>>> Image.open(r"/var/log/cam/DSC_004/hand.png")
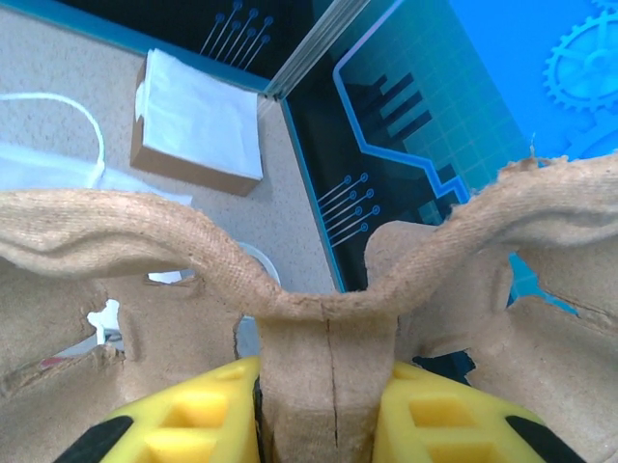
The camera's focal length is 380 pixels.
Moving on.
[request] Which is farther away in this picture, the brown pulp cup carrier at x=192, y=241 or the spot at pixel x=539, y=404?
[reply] The spot at pixel x=539, y=404.
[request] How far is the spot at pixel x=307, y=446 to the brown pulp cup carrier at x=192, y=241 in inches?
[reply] 1.6 inches.
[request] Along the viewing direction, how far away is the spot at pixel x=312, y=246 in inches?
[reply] 29.9 inches.
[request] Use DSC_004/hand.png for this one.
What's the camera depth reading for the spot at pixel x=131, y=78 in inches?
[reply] 25.8 inches.
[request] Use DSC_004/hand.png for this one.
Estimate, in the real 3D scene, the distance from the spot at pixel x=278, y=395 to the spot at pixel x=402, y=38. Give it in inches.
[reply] 30.3 inches.
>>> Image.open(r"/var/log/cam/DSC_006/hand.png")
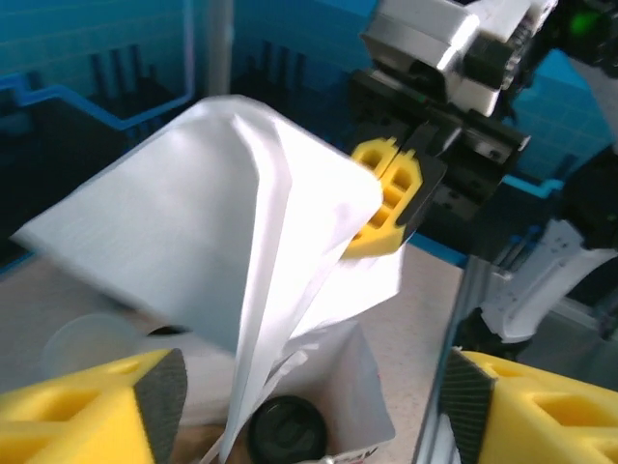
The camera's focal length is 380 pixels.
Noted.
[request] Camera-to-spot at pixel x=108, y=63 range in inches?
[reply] 26.4 inches.
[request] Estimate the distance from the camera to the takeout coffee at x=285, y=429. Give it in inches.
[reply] 16.0 inches.
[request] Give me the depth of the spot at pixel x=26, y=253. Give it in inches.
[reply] 26.7 inches.
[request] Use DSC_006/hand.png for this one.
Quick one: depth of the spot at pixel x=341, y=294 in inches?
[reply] 8.8 inches.
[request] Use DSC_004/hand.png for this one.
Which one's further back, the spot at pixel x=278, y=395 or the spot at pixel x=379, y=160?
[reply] The spot at pixel x=379, y=160.
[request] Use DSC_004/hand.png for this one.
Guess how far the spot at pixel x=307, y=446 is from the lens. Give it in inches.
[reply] 2.6 inches.
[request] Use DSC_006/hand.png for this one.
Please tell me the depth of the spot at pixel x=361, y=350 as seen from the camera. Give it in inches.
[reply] 14.3 inches.
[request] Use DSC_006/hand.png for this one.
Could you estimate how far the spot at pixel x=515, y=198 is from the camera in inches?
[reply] 30.3 inches.
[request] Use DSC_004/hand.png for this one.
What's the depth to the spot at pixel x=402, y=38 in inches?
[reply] 27.7 inches.
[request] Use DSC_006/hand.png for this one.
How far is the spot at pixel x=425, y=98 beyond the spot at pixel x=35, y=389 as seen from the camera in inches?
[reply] 4.9 inches.
